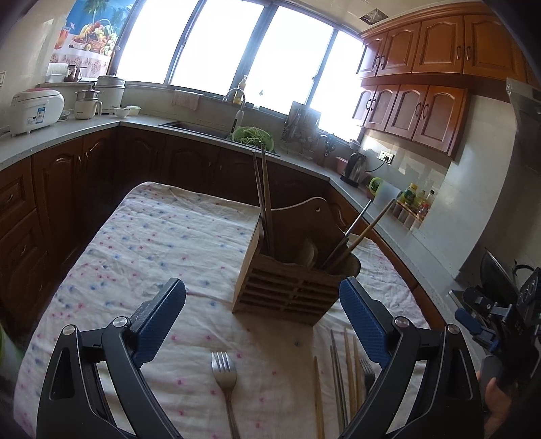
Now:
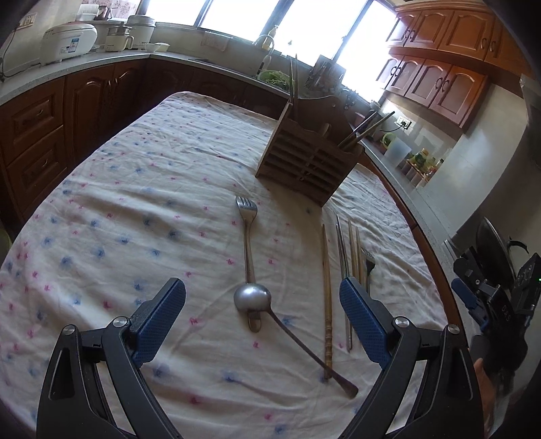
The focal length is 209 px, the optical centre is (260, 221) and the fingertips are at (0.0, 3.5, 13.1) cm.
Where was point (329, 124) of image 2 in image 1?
[314, 247]
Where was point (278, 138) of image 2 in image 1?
[252, 278]
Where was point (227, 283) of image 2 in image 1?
out of view
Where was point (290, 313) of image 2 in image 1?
out of view
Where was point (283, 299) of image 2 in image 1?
out of view
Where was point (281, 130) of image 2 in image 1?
[254, 269]
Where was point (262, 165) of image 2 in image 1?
[238, 303]
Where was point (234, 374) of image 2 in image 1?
out of view
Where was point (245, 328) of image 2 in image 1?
out of view
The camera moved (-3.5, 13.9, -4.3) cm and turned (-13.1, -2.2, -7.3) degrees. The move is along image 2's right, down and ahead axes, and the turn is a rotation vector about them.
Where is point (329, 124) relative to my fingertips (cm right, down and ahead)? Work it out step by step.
Same point in image 1: (314, 247)
Lens distortion: too large to triangulate
Estimated depth ≈ 28.8 cm
Right of the camera ≈ 10.8 cm
Down from the camera ≈ -15.1 cm
From the fingertips = (right, down, depth) − fingertips = (10.8, -15.1, 28.8) − (0.0, 3.5, 13.1) = (10.8, -18.6, 15.7) cm
Is that point where the fingertips would close? no
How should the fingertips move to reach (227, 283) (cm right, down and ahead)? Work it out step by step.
Same point in image 1: out of view, so can't triangulate
Estimated depth ≈ 19.6 cm
Right of the camera ≈ -3.2 cm
Down from the camera ≈ 6.0 cm
From the fingertips = (right, down, depth) − fingertips = (-3.2, 6.0, 19.6) − (0.0, 3.5, 13.1) = (-3.2, 2.5, 6.5) cm
Is that point where the fingertips would close? no
